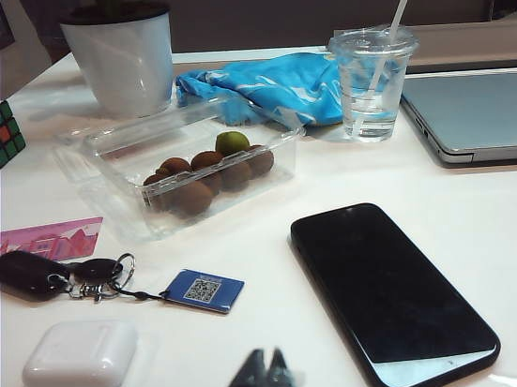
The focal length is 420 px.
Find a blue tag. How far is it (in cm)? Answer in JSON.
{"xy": [197, 289], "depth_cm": 29.8}
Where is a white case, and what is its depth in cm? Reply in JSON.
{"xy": [80, 356], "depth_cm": 23.6}
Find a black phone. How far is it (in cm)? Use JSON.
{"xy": [414, 333], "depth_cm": 25.7}
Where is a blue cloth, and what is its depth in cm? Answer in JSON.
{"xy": [296, 84], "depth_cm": 57.6}
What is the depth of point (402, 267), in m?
0.303
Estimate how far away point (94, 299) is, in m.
0.300
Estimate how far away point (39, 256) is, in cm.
32.0
